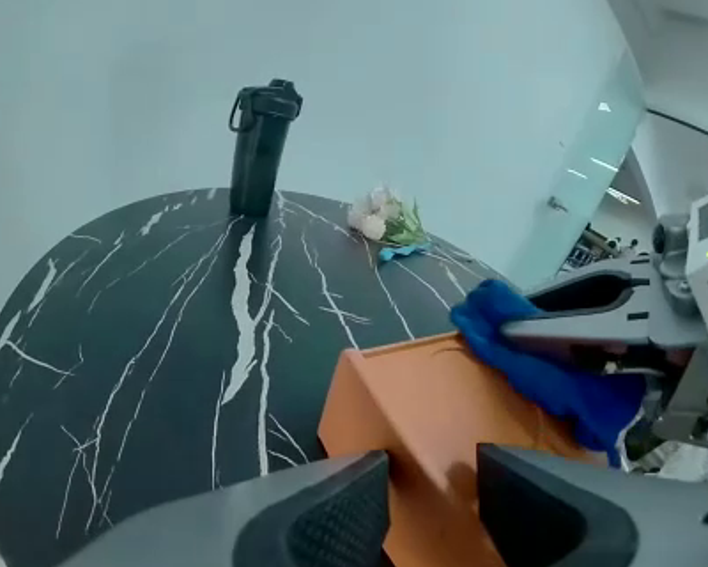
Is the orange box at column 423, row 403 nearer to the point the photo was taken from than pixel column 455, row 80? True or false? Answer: true
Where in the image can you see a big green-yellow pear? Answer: I don't see any big green-yellow pear in this image.
